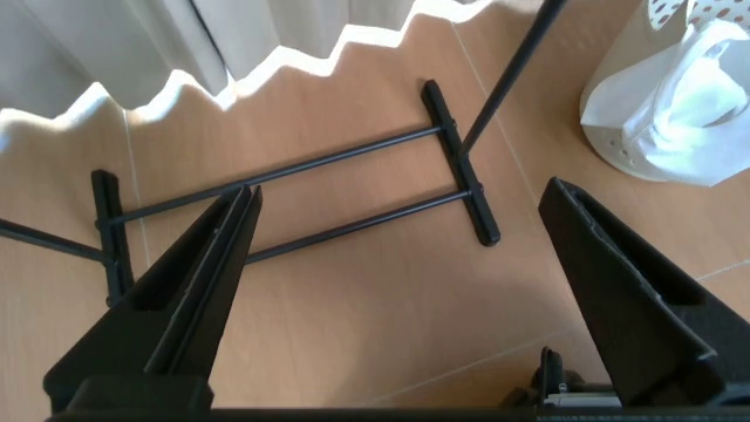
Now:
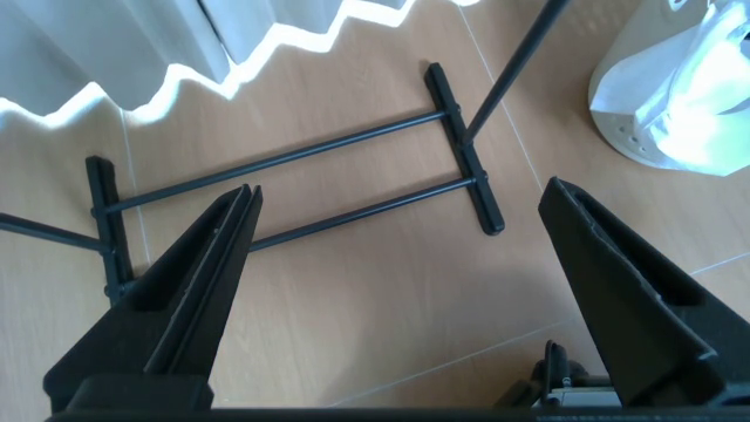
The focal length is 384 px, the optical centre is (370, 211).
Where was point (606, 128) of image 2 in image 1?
[597, 142]
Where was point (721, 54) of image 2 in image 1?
[700, 70]
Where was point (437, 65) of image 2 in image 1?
[433, 81]
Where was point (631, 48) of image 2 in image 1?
[617, 66]
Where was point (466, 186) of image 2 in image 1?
[463, 199]
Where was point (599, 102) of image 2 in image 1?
[589, 117]
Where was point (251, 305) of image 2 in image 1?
[251, 316]
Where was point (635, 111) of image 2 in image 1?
[623, 125]
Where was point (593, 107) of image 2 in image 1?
[584, 121]
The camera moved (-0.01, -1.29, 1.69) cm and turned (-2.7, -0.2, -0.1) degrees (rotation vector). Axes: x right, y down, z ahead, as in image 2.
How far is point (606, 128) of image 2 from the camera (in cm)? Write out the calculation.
Match in image 1: (597, 142)
Lens distortion: small
With the camera's turn undone = (597, 142) rotated by (2.7, 0.2, 0.1) degrees = (601, 123)
Parallax in x = 601 − 606 = -5 px, too small to triangulate
Depth ≈ 84.1 cm
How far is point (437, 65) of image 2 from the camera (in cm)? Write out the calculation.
Match in image 1: (433, 81)
Lens distortion: small
With the camera's turn undone = (433, 81) rotated by (2.7, 0.2, 0.1) degrees = (436, 61)
Parallax in y = 61 − 65 = -4 px, too small to triangulate
Depth ≈ 86.9 cm
